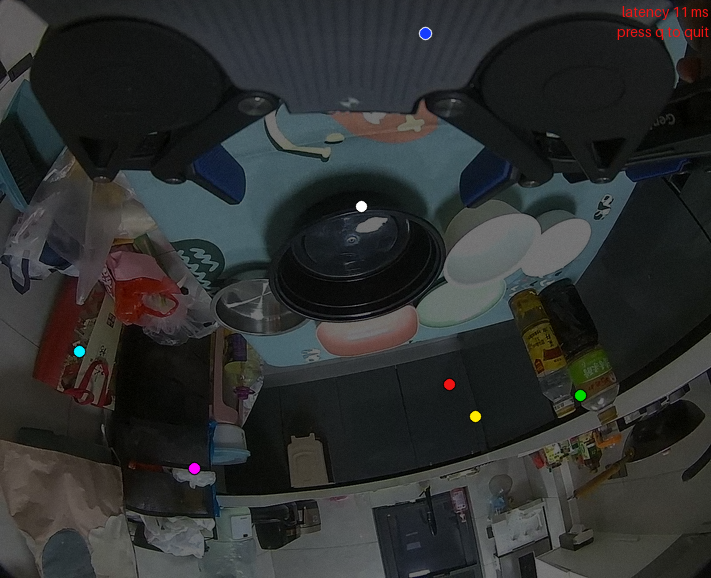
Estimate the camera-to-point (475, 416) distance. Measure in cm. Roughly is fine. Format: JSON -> {"result_cm": 164}
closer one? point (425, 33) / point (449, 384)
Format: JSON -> {"result": "point (425, 33)"}
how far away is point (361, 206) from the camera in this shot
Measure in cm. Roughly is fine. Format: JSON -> {"result_cm": 26}
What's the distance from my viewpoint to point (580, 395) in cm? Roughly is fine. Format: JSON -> {"result_cm": 43}
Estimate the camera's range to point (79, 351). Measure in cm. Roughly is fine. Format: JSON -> {"result_cm": 70}
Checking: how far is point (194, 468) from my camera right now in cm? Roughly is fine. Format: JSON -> {"result_cm": 80}
